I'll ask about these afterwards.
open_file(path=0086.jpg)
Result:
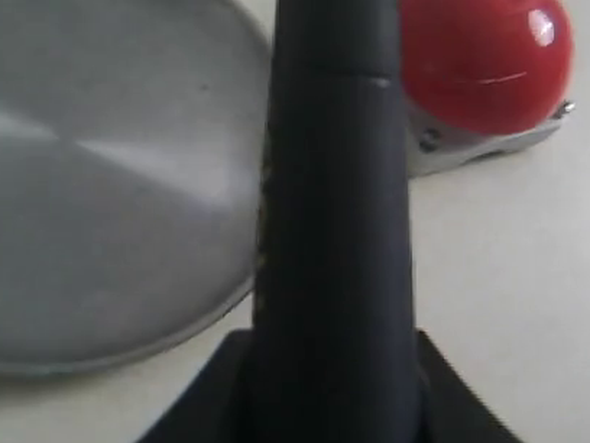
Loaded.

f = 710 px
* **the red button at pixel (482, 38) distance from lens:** 12 inches
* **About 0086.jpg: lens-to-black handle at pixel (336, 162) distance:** 4 inches
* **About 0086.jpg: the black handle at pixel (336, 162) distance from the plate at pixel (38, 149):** 9 inches
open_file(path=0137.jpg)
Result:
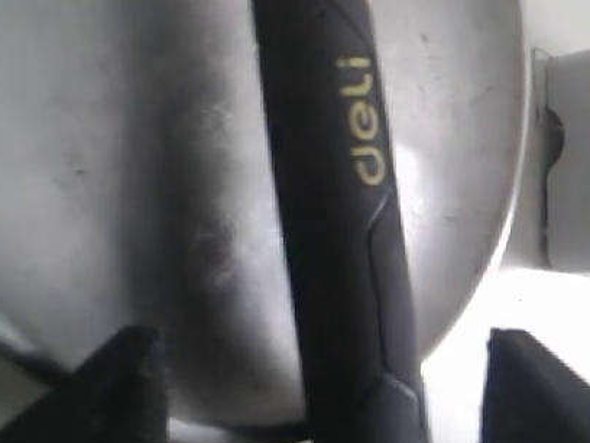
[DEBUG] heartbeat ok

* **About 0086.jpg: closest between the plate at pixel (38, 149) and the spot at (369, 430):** the spot at (369, 430)
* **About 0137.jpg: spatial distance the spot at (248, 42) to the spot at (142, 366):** 4 inches
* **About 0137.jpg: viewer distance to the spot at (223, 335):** 7 inches
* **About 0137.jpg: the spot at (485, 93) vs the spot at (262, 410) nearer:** the spot at (262, 410)
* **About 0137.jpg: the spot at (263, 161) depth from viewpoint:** 7 inches
